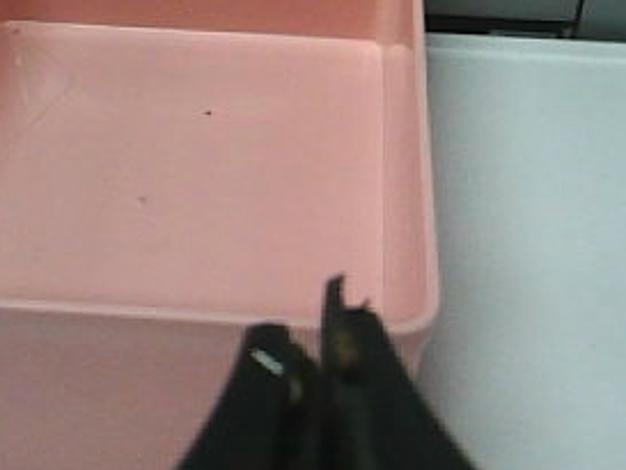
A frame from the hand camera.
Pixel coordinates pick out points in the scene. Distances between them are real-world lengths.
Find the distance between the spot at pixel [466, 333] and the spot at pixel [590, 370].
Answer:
5.0 centimetres
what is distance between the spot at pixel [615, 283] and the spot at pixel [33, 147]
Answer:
27.5 centimetres
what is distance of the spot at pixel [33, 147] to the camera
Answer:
54.0 centimetres
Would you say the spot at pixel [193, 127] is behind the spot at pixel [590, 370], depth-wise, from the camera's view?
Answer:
yes
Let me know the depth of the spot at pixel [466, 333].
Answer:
46.9 centimetres
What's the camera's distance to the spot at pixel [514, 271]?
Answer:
49.6 centimetres
